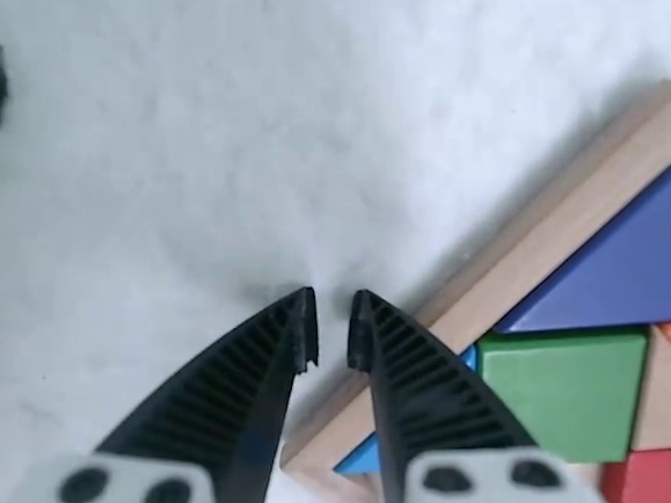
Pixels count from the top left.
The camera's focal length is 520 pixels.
What's the depth to the square wooden tray @ 544,243 in cm? Roughly is fine. Write numbers in words.
Eleven centimetres.
Between the spot at pixel 670,472 and the dark blue triangle @ 634,268, which is nearer the lens?
The dark blue triangle @ 634,268.
I'd like the distance from the camera to the green square @ 561,391. Give it in cm. Roughly is fine. Write numbers in words.
Twelve centimetres.
Kindly provide the distance between the square wooden tray @ 544,243 and the dark blue triangle @ 634,268. Give it in cm. Roughly is fine. Write numbers in words.
Two centimetres.
Give me the range from the camera to the spot at pixel 559,259. Give it in cm. Roughly is fine. Write numbers in words.
Eleven centimetres.
